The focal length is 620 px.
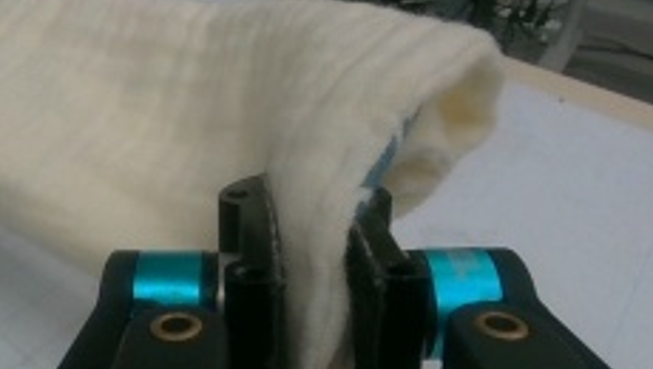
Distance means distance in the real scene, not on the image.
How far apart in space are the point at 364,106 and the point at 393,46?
1.4 centimetres

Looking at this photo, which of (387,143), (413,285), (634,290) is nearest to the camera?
(413,285)

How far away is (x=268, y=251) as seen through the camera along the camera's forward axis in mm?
81

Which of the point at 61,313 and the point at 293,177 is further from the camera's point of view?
the point at 61,313

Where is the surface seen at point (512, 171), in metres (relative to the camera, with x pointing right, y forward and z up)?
(0.089, 0.317, 0.006)

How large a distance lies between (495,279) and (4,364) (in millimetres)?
177

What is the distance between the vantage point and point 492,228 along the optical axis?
28.1cm

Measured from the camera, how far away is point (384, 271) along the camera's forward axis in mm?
78

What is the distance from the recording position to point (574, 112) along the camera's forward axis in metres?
0.37

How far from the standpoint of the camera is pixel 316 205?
9.1cm

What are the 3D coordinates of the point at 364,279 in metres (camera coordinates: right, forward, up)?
(0.005, 0.082, -0.012)

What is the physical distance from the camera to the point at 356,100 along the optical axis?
3.91 inches

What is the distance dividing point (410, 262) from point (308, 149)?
0.03 meters

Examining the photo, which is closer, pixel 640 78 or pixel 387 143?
pixel 387 143

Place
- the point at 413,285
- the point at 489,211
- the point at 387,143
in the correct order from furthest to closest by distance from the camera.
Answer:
the point at 489,211
the point at 387,143
the point at 413,285

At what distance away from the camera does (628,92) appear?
1.86 metres

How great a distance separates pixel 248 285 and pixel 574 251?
23.2cm

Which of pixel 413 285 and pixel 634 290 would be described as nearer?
pixel 413 285

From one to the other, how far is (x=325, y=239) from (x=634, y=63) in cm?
215.6

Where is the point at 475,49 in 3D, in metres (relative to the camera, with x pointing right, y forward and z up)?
(0.025, 0.110, 0.023)

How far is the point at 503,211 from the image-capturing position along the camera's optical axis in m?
0.29

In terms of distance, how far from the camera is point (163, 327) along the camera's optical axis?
64 mm

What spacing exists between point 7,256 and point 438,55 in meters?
0.20
